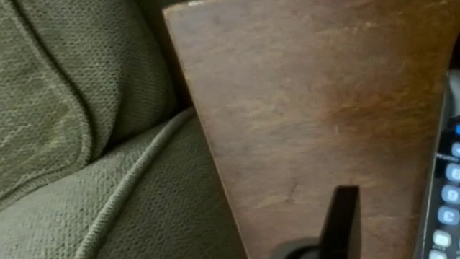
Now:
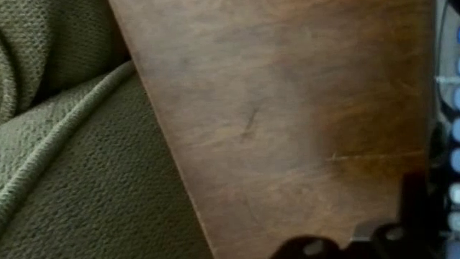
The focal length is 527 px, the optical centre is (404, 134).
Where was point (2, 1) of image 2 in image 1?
[84, 70]
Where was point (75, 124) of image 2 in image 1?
[140, 173]
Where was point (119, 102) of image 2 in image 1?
[173, 152]
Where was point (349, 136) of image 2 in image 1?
[364, 203]
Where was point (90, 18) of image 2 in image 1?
[150, 80]
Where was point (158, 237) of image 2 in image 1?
out of view
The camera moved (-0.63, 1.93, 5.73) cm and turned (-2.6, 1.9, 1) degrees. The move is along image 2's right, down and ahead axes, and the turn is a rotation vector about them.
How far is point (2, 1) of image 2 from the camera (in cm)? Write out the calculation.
Match in image 1: (84, 70)
Lens distortion: small
Without the rotation = (84, 70) rotated by (2.6, -1.9, -1) degrees = (56, 50)
Parallax in x = 56 - 2 = 54 px
Pixels from centre = 56 - 404 = -348 px
Depth = (focal length * move right - pixels from centre * move ahead) / parallax = (527 * (-0.63) - (-348) * 5.73) / 54 = (-332.01 - (-1994.04)) / 54 = 1662.03 / 54 = 30.8 cm
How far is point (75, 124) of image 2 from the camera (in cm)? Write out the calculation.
Match in image 1: (140, 173)
Lens distortion: small
Without the rotation = (140, 173) rotated by (2.6, -1.9, -1) degrees = (119, 154)
Parallax in x = 119 - 75 = 44 px
Pixels from centre = 119 - 404 = -285 px
Depth = (focal length * move right - pixels from centre * move ahead) / parallax = (527 * (-0.63) - (-285) * 5.73) / 44 = (-332.01 - (-1633.05)) / 44 = 1301.04 / 44 = 29.6 cm
